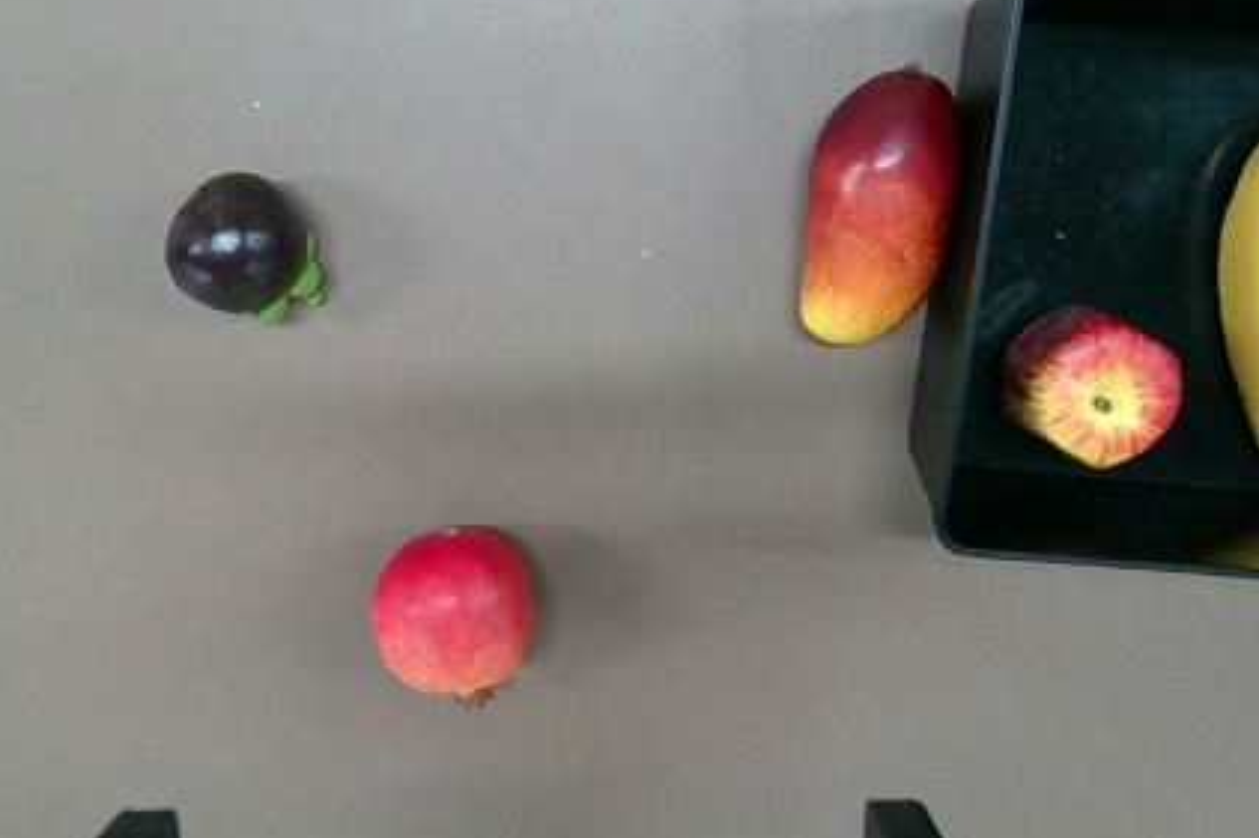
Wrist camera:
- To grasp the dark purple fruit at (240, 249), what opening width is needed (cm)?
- 6.1 cm
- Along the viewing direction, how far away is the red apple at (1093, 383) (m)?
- 0.494 m
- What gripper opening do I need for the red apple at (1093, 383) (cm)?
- 7.6 cm
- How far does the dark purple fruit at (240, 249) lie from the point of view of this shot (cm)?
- 49.6 cm
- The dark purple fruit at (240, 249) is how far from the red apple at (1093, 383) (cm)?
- 37.1 cm
